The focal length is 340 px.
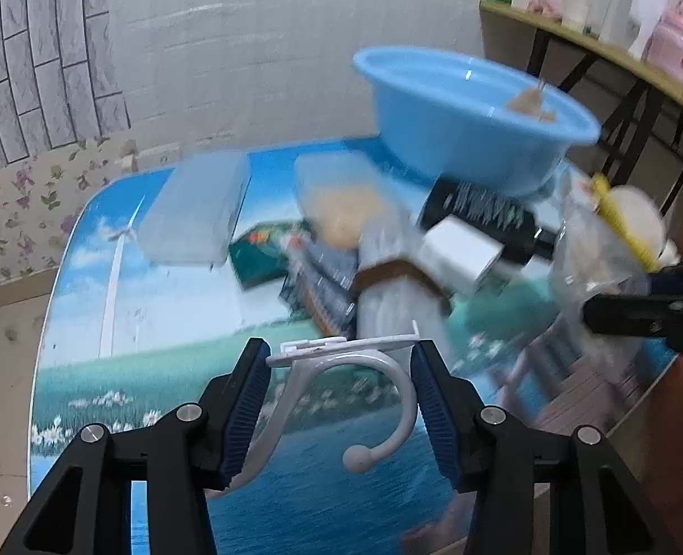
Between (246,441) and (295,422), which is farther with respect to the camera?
(295,422)

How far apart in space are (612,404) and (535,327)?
0.254 ft

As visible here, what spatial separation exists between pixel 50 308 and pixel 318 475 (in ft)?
0.695

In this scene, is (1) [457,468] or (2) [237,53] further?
(2) [237,53]

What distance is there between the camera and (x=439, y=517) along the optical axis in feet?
0.399

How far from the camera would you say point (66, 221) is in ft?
2.262

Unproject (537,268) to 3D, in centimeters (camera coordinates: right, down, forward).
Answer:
(14.9, -0.5, 23.1)

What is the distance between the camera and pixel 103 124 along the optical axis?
572 mm

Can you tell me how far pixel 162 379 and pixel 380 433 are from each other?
4.53 inches

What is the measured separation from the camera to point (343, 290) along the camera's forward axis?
0.176m

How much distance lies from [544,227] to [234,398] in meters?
0.245

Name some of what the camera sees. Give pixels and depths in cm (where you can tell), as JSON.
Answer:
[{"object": "white curved plastic hook", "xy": [406, 411]}, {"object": "sea-printed table", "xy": [281, 527], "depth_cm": 11.7}]

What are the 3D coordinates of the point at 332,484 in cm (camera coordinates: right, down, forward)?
(-0.4, 9.2, 13.3)

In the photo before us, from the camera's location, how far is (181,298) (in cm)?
19.8

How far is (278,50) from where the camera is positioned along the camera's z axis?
0.614 metres

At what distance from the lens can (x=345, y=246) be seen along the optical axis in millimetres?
220

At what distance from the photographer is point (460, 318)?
0.198 metres

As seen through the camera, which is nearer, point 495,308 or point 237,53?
point 495,308
